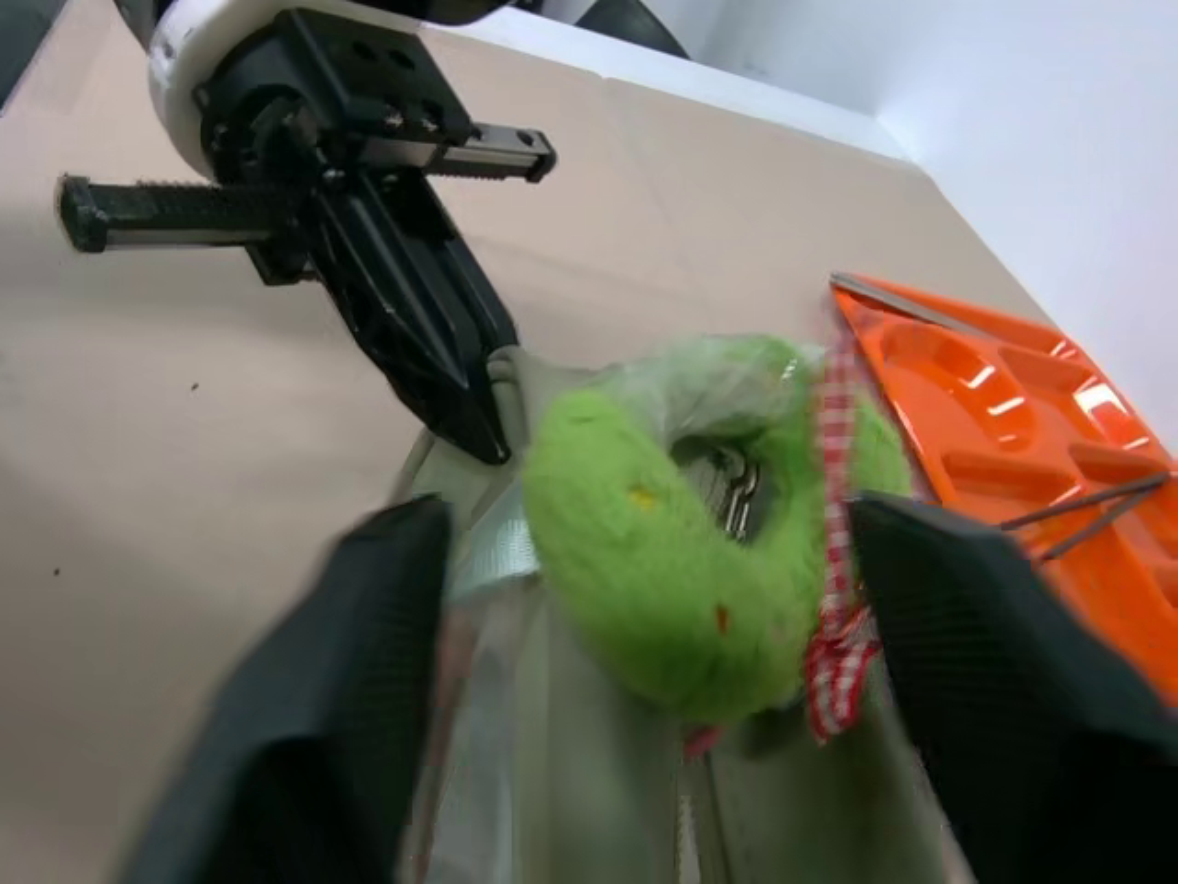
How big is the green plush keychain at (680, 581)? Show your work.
Real span ~ 5.0 cm
Endpoints: (661, 356), (693, 721)
Span in the image = sqrt((693 - 661)**2 + (721 - 356)**2) = 366 px
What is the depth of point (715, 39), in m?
1.106
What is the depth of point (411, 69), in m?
0.171
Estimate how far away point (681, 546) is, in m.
0.086
